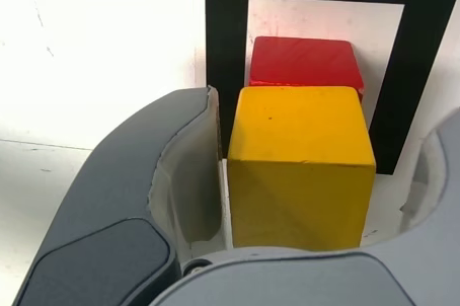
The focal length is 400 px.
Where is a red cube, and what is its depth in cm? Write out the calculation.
Location: (306, 66)
Edge pixels: (251, 57), (360, 71)
Span in pixels = √((360 - 251)² + (71 - 57)²) = 110 px
Real span ≈ 4.1 cm
Depth = focal length × real span / span in pixels = 400 × 4.1 / 110 = 14.9 cm
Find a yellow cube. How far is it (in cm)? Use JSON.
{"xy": [302, 159], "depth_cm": 11.0}
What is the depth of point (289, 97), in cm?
13.2
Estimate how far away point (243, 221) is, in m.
0.122
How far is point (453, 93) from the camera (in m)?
0.172
